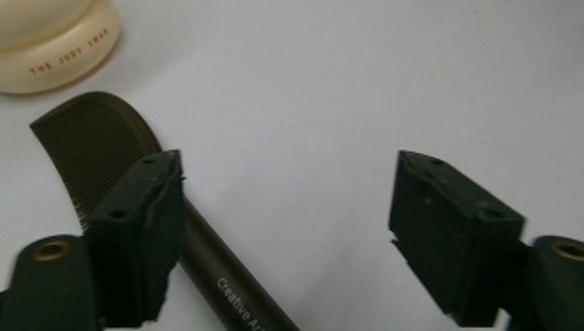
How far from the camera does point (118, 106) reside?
0.682 feet

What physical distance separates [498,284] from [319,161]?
114 millimetres

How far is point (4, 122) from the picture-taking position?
0.215 metres

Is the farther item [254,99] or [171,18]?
[171,18]

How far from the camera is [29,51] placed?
0.207 metres

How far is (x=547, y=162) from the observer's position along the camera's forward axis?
0.587 ft

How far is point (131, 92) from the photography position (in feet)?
0.741

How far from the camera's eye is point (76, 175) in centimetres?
18.2

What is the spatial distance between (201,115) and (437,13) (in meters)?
0.168

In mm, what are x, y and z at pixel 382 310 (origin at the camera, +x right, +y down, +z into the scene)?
(33, 53, 140)

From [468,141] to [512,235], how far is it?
0.407 feet

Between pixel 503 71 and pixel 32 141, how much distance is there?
265mm

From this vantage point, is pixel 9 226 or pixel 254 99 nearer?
pixel 9 226

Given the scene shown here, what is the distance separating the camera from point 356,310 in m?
0.140

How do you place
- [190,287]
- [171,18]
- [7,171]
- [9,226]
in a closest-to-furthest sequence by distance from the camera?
[190,287] < [9,226] < [7,171] < [171,18]

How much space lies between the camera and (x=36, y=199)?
17.8 centimetres

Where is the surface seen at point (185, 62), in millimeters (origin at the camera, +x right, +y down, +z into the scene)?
(-68, -66, 241)

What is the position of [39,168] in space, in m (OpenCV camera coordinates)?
(-0.133, 0.001, 0.191)

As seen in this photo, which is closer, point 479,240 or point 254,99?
point 479,240

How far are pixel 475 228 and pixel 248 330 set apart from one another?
0.079m

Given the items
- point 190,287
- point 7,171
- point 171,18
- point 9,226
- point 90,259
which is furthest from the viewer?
point 171,18

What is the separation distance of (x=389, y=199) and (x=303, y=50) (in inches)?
4.65

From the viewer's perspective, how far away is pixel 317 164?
7.26 inches
